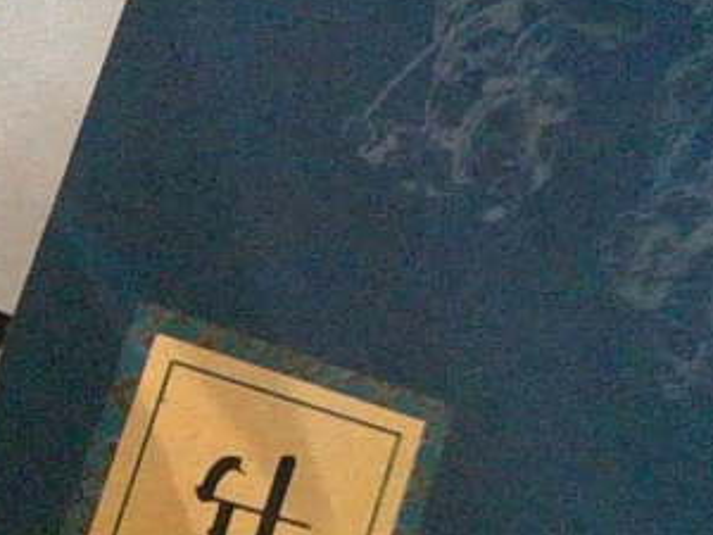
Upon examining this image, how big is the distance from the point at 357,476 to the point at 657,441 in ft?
0.114

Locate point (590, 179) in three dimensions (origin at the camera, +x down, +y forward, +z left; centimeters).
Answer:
(-1.0, 10.8, -2.6)

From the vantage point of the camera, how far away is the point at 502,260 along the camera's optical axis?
0.342ft

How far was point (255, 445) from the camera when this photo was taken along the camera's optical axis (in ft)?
0.314

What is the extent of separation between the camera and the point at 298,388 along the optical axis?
0.319 ft

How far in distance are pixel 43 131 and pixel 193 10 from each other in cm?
2.1

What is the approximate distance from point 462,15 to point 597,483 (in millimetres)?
54

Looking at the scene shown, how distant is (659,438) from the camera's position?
106 millimetres

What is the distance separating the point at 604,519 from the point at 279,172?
0.171ft

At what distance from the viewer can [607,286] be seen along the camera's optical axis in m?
0.107

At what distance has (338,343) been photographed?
9.9 centimetres

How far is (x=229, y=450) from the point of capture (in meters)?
0.095

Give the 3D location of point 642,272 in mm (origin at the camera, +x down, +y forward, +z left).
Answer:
(1, 108, -32)

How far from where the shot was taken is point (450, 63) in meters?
0.106

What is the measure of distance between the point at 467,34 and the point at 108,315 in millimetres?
50

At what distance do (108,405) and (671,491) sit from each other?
0.206 feet

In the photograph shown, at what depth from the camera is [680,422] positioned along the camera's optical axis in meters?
0.107

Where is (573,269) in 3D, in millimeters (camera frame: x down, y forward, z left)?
(0, 106, -24)
